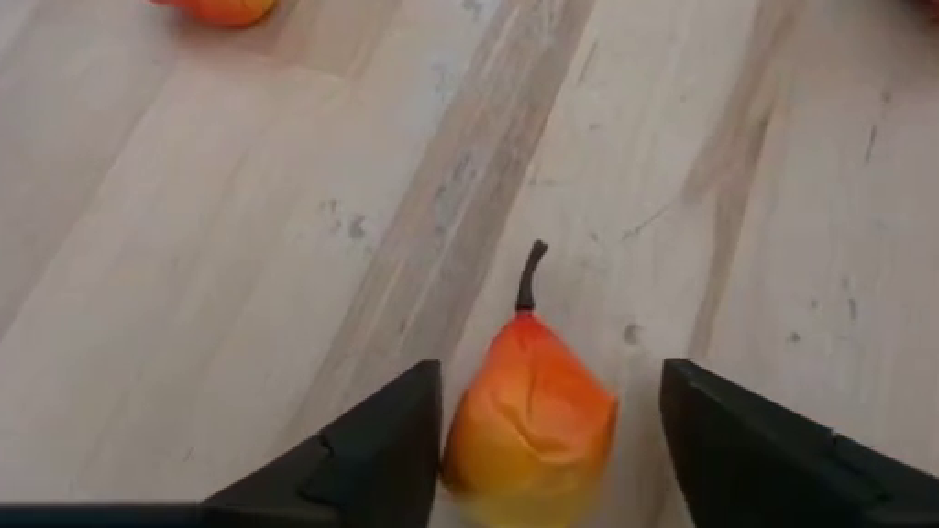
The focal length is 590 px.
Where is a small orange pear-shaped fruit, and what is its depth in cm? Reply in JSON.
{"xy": [529, 446], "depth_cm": 8.9}
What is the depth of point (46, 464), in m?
0.119
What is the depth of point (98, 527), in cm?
3.4
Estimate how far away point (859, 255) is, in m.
0.123
